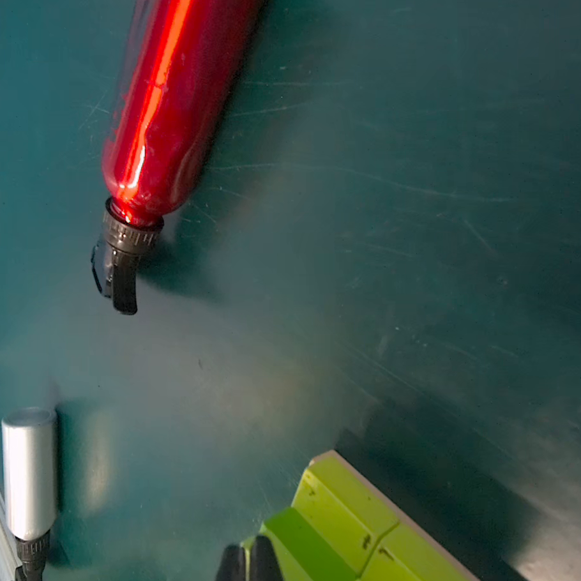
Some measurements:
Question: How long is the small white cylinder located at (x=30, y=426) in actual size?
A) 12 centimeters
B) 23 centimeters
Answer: A

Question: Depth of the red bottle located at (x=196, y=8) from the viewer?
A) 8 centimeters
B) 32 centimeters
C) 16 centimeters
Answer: C

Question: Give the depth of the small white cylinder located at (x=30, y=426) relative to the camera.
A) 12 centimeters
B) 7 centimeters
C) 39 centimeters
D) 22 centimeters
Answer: C

